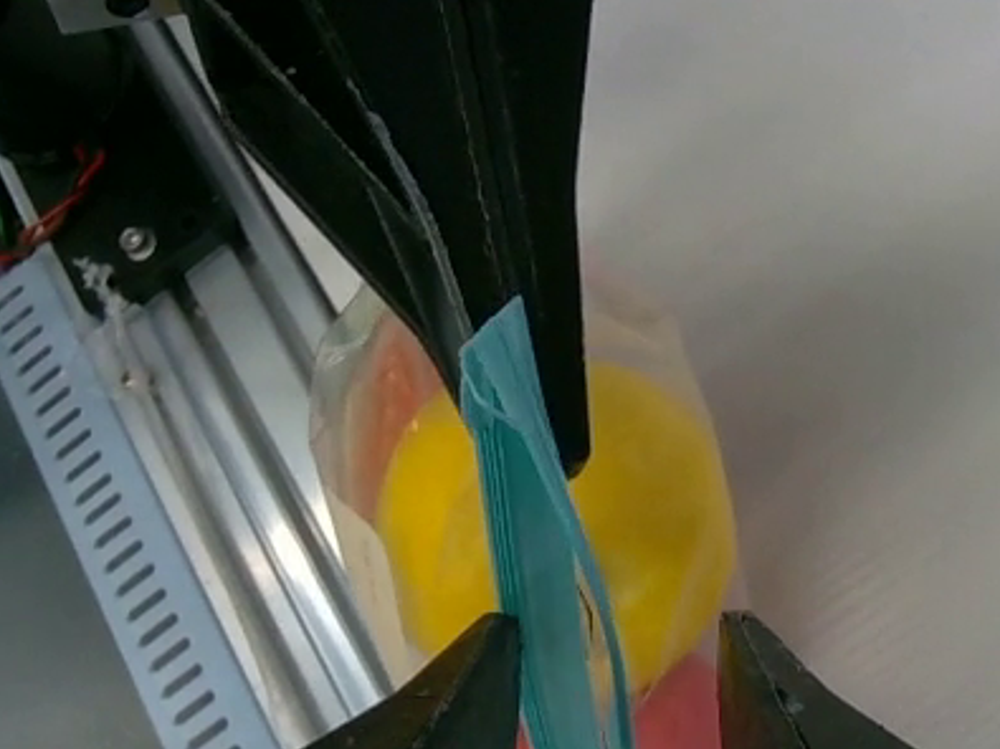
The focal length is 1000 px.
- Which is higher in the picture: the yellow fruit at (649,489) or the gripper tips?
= The yellow fruit at (649,489).
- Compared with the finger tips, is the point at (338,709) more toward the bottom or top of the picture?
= Bottom.
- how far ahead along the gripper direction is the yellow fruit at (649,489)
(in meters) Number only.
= 0.055
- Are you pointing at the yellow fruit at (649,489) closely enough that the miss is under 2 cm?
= No.
